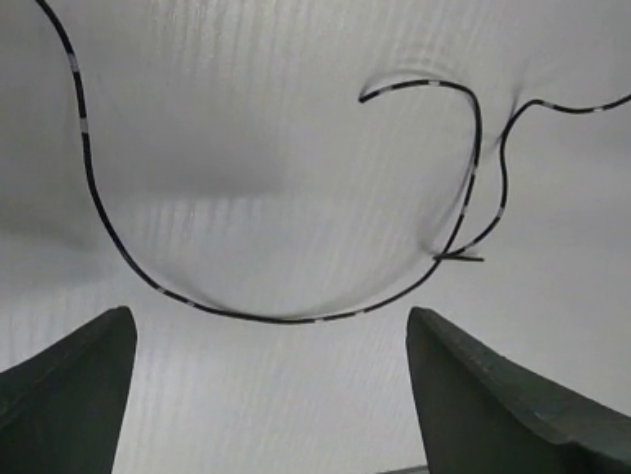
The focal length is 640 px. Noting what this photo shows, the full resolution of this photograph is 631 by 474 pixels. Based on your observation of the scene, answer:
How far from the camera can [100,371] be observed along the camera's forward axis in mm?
112

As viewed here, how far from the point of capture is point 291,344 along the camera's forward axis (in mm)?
201

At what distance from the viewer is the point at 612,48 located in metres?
0.203

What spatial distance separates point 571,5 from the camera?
188 mm

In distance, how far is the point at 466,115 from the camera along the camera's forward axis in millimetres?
189

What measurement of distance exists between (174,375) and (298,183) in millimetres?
68

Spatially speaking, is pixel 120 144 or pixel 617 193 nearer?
pixel 120 144

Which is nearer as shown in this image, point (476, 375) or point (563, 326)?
point (476, 375)

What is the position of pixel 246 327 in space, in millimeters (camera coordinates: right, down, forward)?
(-22, 28, 189)

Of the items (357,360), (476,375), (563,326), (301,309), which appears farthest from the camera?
(563,326)

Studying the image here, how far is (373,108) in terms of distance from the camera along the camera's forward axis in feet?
0.569

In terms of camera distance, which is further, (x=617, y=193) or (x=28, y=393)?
(x=617, y=193)

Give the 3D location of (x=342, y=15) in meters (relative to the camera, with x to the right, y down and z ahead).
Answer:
(0.006, -0.054, 0.156)

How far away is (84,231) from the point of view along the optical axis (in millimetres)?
151

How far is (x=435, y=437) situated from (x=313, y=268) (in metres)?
0.079

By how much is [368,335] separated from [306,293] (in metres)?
0.034

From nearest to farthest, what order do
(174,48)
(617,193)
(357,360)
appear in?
(174,48) → (357,360) → (617,193)

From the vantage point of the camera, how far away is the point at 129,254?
160mm

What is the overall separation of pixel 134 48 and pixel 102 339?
0.065 metres

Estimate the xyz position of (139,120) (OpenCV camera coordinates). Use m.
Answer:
(-0.042, -0.027, 0.145)

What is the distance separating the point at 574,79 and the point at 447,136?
48 millimetres

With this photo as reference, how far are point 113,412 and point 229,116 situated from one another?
7.5 cm

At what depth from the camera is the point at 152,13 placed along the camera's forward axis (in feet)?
0.445
